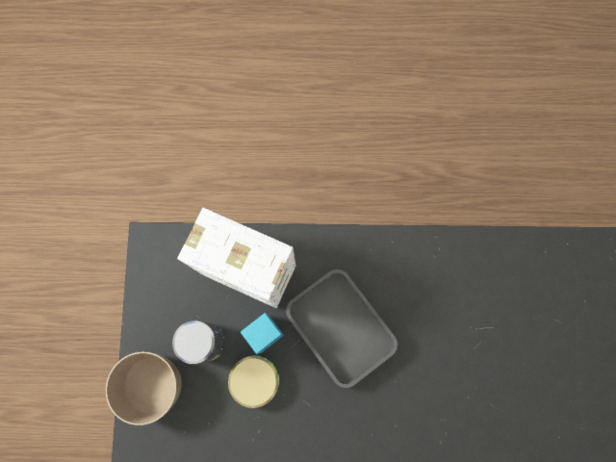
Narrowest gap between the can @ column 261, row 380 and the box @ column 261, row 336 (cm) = 0.6
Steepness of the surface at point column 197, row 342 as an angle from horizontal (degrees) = 0
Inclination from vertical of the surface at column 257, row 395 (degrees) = 90
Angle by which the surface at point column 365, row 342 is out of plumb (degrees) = 90
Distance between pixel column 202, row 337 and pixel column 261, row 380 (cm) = 14.1
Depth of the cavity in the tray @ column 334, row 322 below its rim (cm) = 2.8
